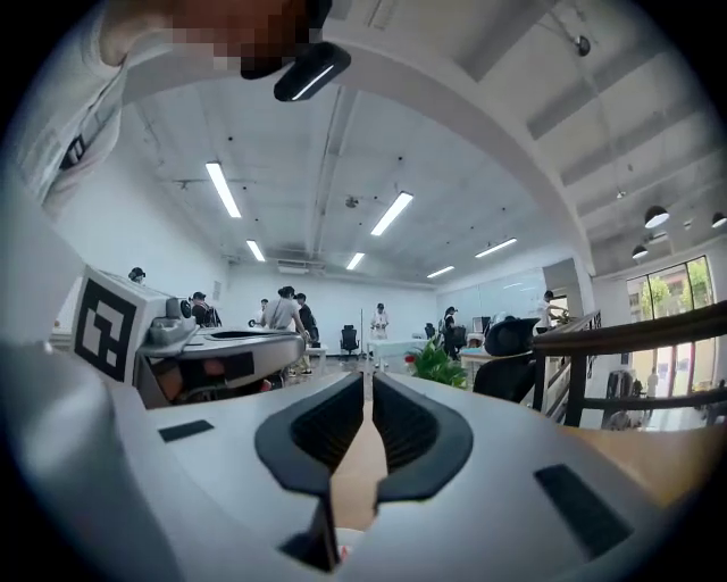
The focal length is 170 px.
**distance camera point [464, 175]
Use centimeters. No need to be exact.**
264 cm

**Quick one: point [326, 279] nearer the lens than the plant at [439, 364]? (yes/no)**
no

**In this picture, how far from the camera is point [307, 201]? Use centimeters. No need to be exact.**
316 cm

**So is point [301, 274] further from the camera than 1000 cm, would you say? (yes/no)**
no

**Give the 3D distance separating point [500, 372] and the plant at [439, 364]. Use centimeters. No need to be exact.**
30 cm

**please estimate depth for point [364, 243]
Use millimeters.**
5387 mm

